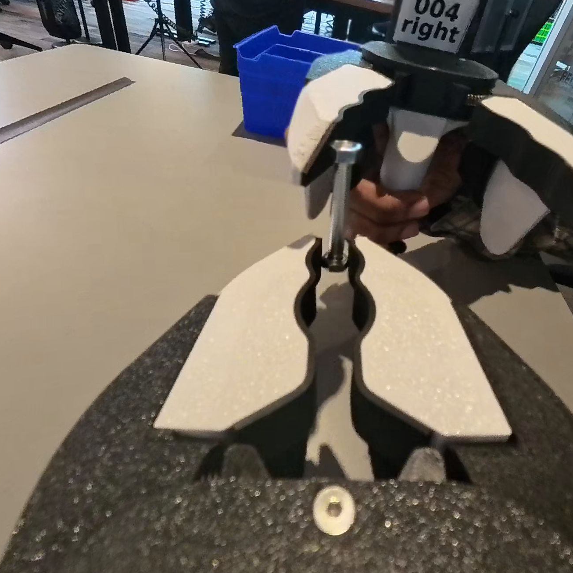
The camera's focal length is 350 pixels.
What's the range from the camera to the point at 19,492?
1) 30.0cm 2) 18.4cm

2)

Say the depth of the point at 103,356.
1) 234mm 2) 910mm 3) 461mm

1)

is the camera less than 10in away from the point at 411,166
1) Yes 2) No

1)

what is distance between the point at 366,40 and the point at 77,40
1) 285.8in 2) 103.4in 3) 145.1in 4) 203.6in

2)

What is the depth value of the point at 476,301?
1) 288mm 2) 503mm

1)

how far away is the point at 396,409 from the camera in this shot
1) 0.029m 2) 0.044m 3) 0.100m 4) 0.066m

4)

